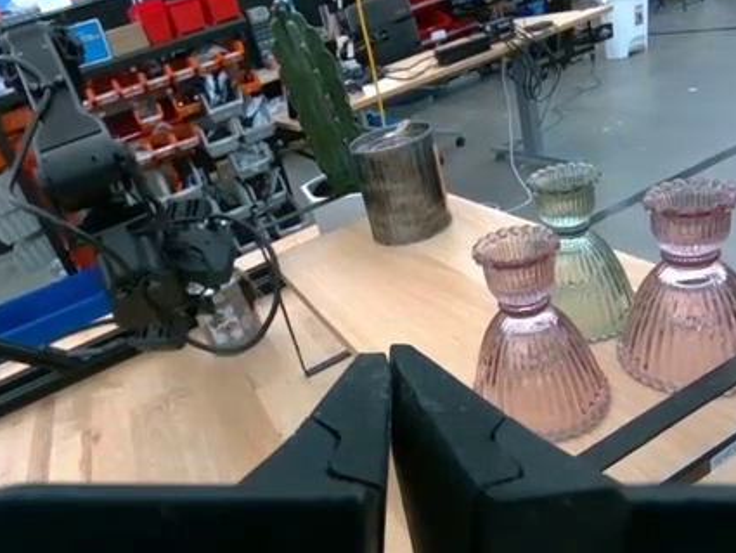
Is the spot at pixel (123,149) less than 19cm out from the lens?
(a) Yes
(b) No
b
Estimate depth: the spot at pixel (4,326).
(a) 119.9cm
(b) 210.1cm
b
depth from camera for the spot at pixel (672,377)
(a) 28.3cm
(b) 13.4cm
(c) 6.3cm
a
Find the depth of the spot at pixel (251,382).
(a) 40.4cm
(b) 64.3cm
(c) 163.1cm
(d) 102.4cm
b
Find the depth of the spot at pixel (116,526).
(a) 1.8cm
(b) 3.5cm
b
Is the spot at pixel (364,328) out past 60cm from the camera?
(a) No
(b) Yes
a
